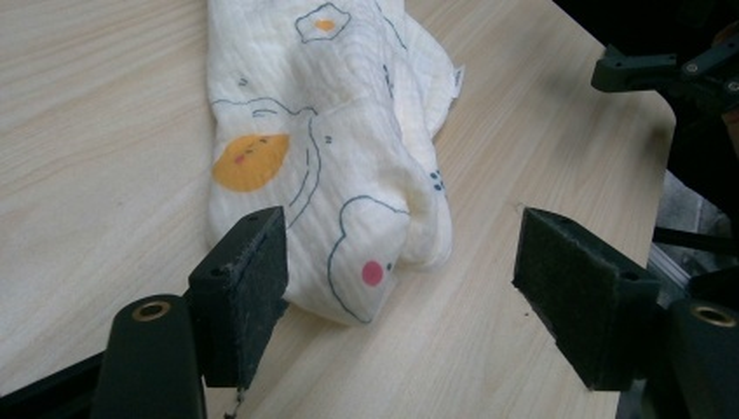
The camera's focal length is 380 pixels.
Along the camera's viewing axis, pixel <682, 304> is 7 centimetres out.
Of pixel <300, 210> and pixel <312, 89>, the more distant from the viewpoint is pixel <312, 89>.
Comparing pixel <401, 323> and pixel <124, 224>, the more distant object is pixel <401, 323>.
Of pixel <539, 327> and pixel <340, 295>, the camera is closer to pixel <340, 295>.
